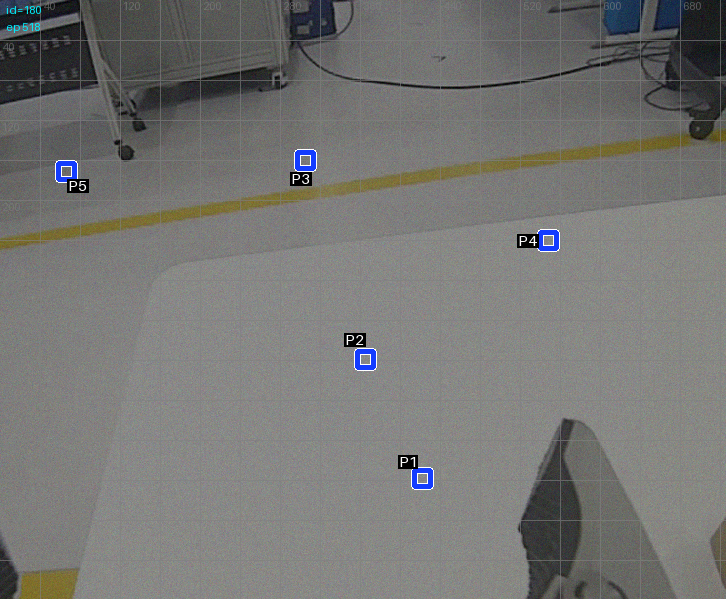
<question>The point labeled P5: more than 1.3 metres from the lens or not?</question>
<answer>yes</answer>
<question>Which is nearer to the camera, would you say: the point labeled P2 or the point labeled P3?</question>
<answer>the point labeled P2</answer>
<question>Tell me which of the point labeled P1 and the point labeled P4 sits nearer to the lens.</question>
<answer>the point labeled P1</answer>
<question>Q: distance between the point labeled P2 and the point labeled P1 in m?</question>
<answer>0.11 metres</answer>
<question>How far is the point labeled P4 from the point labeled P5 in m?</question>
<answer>2.56 metres</answer>
